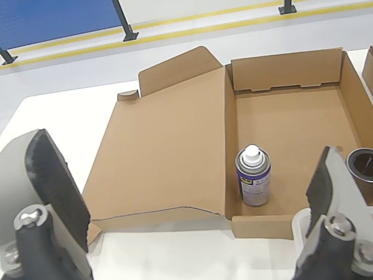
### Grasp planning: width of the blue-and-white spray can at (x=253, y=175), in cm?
4.0 centimetres

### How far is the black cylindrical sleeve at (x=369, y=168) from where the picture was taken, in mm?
331 millimetres

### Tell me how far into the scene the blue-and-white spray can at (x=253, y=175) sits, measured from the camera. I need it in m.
0.325 metres

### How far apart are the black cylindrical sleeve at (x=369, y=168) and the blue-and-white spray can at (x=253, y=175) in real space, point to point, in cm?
15.1 centimetres

